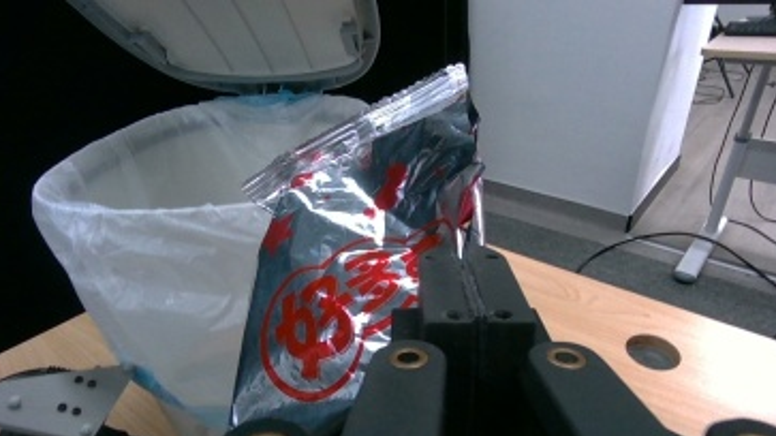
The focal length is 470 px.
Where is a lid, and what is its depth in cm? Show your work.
Pixel: (244, 48)
Edges: (125, 47), (377, 47)
Size in the image = 377 - 125 = 252 px
True size ~ 18.1 cm
Depth = focal length * true size / size in the image = 470 * 18.1 / 252 = 33.8 cm
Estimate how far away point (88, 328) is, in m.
0.525
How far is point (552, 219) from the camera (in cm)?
194.8
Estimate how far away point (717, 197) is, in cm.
164.4
